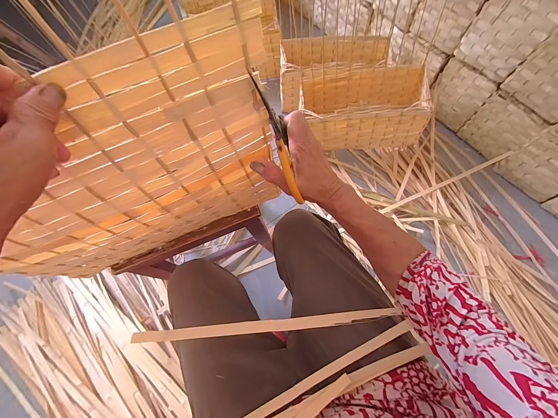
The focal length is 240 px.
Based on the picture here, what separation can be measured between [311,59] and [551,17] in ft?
2.289

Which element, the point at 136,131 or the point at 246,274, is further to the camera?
the point at 246,274

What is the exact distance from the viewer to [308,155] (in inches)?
12.76

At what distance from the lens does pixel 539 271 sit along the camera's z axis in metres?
0.726

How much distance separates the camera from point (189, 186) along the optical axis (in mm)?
319

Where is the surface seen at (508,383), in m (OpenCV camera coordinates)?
(0.187, 0.142, 0.195)

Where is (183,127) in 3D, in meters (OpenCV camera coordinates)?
(-0.101, -0.086, 0.253)

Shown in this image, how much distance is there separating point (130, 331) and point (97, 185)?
0.693 m

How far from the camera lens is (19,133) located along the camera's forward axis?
0.507 ft

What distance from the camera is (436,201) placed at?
2.718 ft

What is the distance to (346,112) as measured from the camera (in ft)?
2.553

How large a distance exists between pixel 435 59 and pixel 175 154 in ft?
3.412

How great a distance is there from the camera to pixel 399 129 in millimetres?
829

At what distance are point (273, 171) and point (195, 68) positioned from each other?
0.137 m

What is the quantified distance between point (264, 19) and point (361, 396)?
4.577 ft

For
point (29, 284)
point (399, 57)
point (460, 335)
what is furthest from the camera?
point (399, 57)

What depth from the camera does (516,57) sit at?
71.5cm

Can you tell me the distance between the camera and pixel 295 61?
3.408ft

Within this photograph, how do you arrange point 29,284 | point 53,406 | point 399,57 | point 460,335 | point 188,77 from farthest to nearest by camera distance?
point 399,57
point 29,284
point 53,406
point 460,335
point 188,77

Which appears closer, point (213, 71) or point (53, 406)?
point (213, 71)

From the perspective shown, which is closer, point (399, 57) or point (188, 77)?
point (188, 77)

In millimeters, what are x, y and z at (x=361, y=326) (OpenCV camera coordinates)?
(119, 169, 345)

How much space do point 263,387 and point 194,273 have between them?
0.698ft
